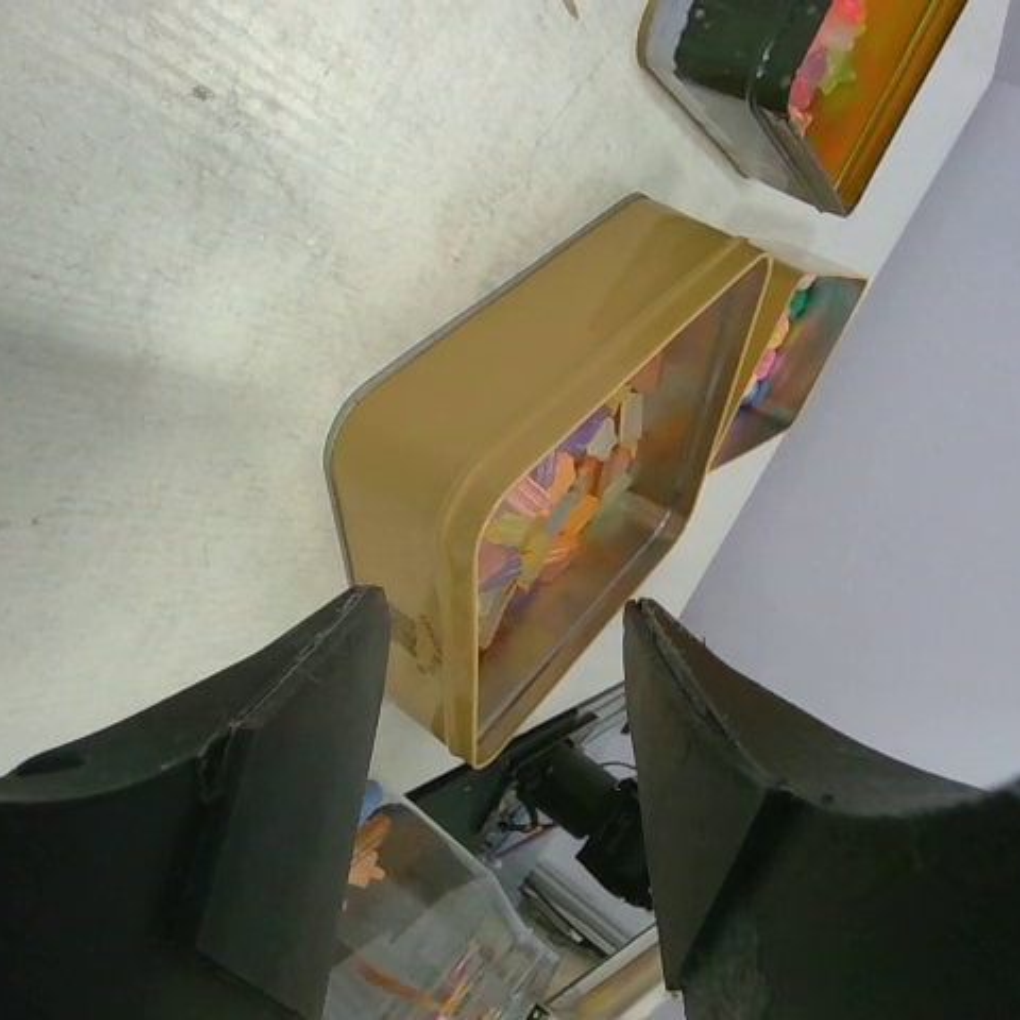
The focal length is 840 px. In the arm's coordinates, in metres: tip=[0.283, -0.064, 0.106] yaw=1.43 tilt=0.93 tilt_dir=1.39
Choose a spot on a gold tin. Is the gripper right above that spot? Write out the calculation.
Gold tin: pixel (434, 440)
Spot straight below the gripper: (160, 383)
Gap right in the image ≈ 0.053 m
Gap up in the image ≈ -0.045 m
Image right, in the arm's axes = (cos(yaw), sin(yaw)) = (cos(1.43), sin(1.43)) = (0.140, 0.990)
Image up, in the arm's axes = (-sin(yaw), cos(yaw)) = (-0.990, 0.140)
Move = gap right × image right + gap up × image up = 0.053 × (0.140, 0.990) + (-0.045) × (-0.990, 0.140) = (0.052, 0.046) m
Goal = tip + move = (0.283, -0.064) + (0.052, 0.046) = (0.335, -0.018) m
Distance to move = √(0.052² + 0.046²) = 0.069 m
Lined up (within 0.02 m)? 0.069 ≥ 0.02, so no
